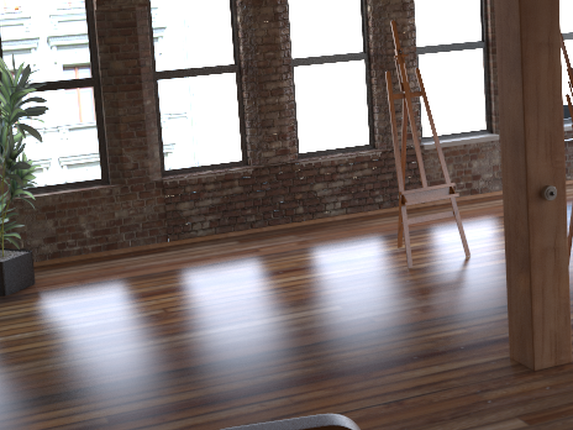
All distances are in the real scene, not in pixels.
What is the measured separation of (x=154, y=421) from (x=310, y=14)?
231 inches

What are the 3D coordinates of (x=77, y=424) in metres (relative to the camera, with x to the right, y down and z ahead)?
(-1.26, 1.25, 6.74)

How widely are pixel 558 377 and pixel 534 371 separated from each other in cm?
18

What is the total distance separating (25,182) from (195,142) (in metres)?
2.02

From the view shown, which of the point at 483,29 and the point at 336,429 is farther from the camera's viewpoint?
the point at 483,29

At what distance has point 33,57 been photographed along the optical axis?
10475 mm

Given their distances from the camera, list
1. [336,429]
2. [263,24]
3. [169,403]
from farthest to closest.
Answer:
1. [263,24]
2. [169,403]
3. [336,429]

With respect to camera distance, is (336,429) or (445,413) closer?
(336,429)

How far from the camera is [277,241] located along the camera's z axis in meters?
10.9

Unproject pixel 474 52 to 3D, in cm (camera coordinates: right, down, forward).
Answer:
(212, -182, 1214)

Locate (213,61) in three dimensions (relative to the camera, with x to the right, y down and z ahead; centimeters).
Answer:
(-75, -157, 1111)

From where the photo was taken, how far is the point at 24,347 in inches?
324

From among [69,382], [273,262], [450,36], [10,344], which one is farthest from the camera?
[450,36]

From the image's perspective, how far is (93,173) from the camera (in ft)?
35.6

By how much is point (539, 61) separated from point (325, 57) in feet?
16.5

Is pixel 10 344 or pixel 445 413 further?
pixel 10 344

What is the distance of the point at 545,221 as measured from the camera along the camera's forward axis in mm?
6861

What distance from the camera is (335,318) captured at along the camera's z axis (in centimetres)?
839

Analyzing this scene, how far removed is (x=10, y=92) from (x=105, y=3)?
147 cm

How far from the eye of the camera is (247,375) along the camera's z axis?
24.1 feet

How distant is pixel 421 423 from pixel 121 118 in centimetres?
538

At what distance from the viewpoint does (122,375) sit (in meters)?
7.52

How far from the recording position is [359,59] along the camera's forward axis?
1165 cm
